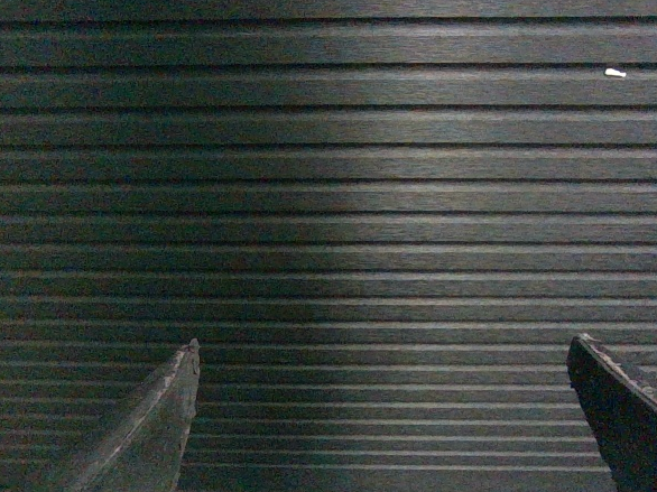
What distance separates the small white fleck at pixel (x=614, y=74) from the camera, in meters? 0.244 m
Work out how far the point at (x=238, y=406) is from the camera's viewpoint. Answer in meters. 0.372 m
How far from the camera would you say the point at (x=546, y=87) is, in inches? 9.7 in
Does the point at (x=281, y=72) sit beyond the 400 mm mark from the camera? no
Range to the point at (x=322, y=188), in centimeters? 28.0 cm
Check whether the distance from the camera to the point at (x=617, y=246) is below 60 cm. yes
